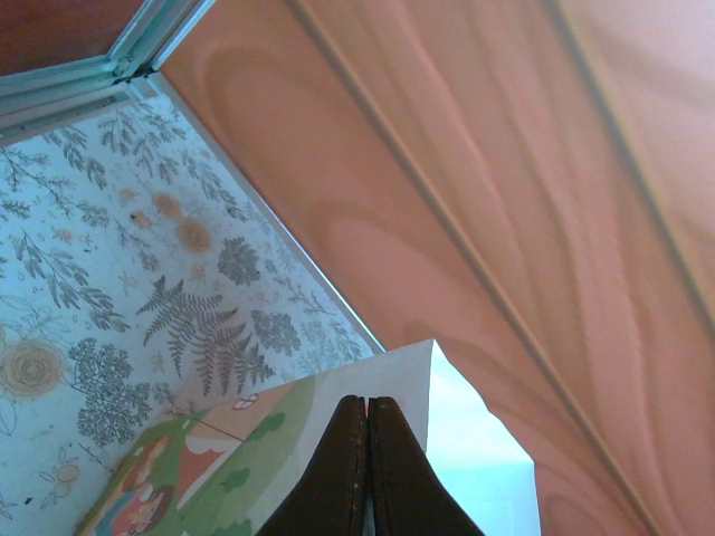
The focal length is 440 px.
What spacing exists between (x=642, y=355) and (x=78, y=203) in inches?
26.22

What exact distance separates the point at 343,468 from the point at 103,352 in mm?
348

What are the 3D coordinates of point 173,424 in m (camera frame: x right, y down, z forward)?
(-0.135, 0.116, 0.317)

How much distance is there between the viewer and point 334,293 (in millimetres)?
625

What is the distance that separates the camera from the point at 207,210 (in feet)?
1.598

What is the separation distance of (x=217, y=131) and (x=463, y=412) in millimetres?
493

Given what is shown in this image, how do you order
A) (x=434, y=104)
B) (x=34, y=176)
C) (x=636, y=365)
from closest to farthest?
(x=34, y=176) → (x=434, y=104) → (x=636, y=365)

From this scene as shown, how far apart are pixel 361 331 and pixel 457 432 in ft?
1.424

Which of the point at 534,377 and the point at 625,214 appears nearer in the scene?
the point at 625,214

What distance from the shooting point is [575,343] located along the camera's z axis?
586 millimetres

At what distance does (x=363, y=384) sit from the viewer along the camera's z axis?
20.7 centimetres

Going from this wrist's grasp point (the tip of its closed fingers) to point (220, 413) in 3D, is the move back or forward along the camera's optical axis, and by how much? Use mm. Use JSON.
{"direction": "forward", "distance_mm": 183}

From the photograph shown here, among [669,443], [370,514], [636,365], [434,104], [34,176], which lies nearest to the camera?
[370,514]

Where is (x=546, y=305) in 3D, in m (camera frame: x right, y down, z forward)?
(0.246, 0.050, 0.567)

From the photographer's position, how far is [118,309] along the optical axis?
367mm

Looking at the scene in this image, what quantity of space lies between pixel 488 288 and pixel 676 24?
33.1 cm

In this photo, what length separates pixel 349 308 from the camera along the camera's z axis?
64.3 centimetres

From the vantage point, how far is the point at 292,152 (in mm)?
552

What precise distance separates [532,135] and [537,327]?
0.866 feet

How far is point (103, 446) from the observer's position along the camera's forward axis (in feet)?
1.048

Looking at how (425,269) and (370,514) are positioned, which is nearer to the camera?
(370,514)

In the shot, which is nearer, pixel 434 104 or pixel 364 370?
pixel 364 370

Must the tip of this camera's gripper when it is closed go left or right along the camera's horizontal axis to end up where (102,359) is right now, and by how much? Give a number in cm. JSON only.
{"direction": "left", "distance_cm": 20.4}

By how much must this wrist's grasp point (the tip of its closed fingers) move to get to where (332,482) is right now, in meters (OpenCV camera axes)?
(-0.005, -0.003, -0.036)

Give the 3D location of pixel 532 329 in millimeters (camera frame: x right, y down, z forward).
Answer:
(238, 86, 594)

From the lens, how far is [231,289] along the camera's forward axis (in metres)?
0.471

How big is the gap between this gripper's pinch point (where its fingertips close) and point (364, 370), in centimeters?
12.2
